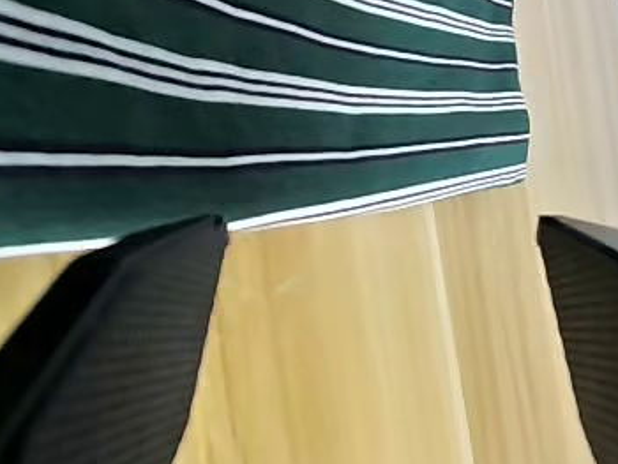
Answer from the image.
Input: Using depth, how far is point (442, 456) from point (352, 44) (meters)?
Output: 0.196 m.
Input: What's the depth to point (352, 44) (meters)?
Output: 0.214 m.
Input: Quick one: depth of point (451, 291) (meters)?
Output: 0.275 m.
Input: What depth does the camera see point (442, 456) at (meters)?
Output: 0.264 m.
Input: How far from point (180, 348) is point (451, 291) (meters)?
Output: 0.210 m.
